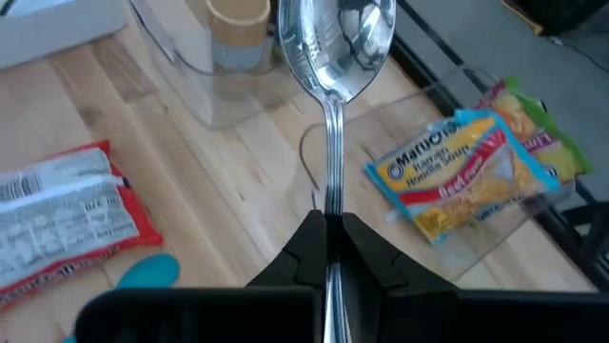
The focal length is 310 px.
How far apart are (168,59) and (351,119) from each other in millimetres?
224

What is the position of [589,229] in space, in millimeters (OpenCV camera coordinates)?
(378, 74, 405)

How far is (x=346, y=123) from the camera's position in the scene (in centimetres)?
39.8

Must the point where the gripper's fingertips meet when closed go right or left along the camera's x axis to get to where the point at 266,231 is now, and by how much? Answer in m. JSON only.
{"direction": "left", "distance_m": 0.049}

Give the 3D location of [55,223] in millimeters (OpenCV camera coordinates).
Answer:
(-194, 39, 238)

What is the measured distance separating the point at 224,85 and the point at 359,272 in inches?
11.31

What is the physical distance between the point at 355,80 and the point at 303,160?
25.7 centimetres

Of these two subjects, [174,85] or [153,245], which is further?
[174,85]

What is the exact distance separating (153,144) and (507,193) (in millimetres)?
359

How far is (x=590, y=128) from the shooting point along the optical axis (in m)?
1.931

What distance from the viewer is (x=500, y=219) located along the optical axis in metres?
0.399

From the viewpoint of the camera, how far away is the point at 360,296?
0.072 meters

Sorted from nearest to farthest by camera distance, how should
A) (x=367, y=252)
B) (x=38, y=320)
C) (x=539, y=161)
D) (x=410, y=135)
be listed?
(x=367, y=252), (x=38, y=320), (x=539, y=161), (x=410, y=135)

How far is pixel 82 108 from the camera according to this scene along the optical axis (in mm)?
323

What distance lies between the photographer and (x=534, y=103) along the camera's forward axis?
0.989 feet

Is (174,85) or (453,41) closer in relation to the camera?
(174,85)

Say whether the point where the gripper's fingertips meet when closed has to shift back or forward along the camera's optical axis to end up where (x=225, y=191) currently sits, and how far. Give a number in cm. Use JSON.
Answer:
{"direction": "forward", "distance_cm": 21.6}

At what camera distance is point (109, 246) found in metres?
0.249

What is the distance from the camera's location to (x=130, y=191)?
0.292 m

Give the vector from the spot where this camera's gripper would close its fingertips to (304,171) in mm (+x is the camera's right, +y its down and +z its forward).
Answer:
(-10, -21, 249)

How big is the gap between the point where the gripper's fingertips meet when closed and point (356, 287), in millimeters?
35

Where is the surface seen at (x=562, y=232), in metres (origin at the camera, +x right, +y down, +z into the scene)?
(0.338, 0.078, 0.399)

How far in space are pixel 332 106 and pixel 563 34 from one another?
3.042m

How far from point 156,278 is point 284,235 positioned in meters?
0.124

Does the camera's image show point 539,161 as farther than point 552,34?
No

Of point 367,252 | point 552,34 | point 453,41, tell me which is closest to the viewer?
point 367,252

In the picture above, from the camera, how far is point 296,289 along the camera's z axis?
1.41 inches
